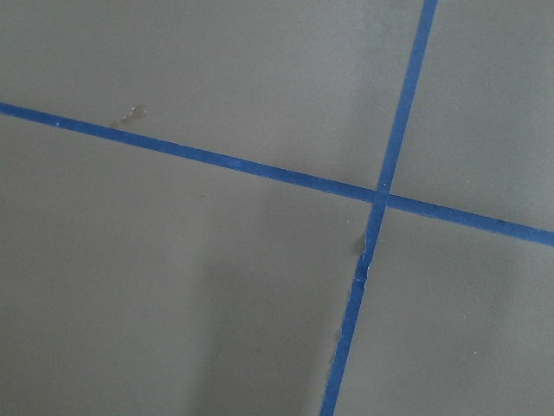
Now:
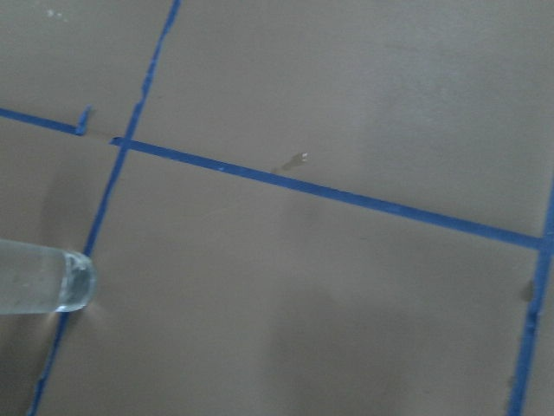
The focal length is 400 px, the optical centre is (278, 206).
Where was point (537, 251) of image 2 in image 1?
[371, 204]
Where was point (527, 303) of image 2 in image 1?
[358, 257]
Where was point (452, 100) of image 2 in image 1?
[296, 45]
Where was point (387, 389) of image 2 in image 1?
[221, 348]
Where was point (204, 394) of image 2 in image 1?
[43, 361]
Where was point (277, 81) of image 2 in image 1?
[117, 24]
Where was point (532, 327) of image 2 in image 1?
[362, 281]
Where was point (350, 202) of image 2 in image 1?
[190, 157]
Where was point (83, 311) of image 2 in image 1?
out of view
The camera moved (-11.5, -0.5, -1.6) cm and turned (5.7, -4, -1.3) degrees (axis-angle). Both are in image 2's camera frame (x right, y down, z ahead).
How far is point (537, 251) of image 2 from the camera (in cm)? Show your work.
Same point in image 1: (371, 204)
Lens distortion: small
Corrected for the turn = (371, 204) rotated by (-5.7, 4, 1.3) degrees = (401, 247)
Shift in x = 401 − 537 = -136 px
Pixels from centre = 401 − 278 = 123 px
Depth = (focal length × move right − pixels from centre × move ahead) ÷ shift = (400 × (-11.5) − 123 × (-1.6)) ÷ (-136) = (-4600 − (-196.8)) ÷ (-136) = -4403.2 ÷ (-136) = 32.4 cm
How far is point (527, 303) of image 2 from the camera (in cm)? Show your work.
Same point in image 1: (358, 257)
Lens distortion: small
Corrected for the turn = (358, 257) rotated by (-5.7, 4, 1.3) degrees = (388, 302)
Shift in x = 388 − 527 = -139 px
Pixels from centre = 388 − 278 = 110 px
Depth = (focal length × move right − pixels from centre × move ahead) ÷ shift = (400 × (-11.5) − 110 × (-1.6)) ÷ (-139) = (-4600 − (-176)) ÷ (-139) = -4424 ÷ (-139) = 31.8 cm
